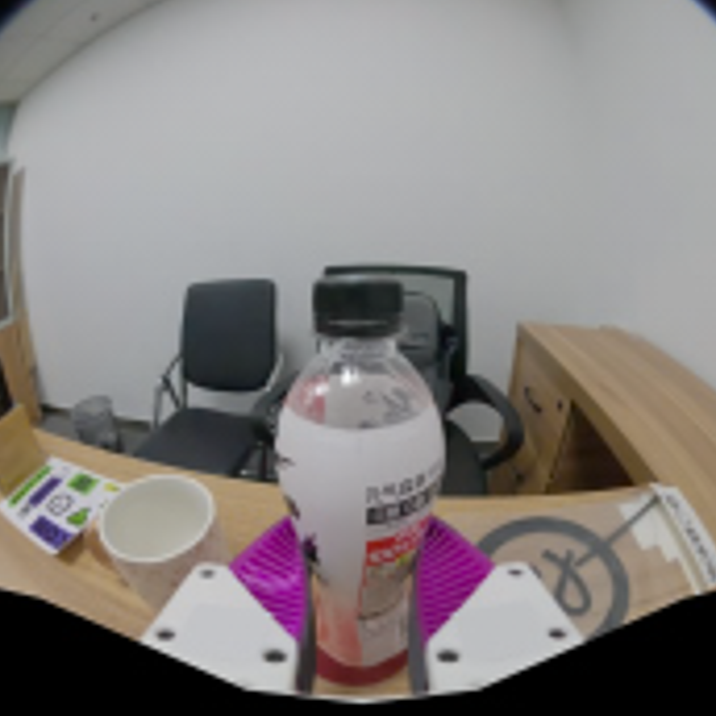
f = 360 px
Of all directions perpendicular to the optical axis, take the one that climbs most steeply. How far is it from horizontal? about 70°
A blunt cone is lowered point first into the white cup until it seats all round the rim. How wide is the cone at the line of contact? about 8.3 cm
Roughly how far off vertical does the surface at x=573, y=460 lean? about 1°
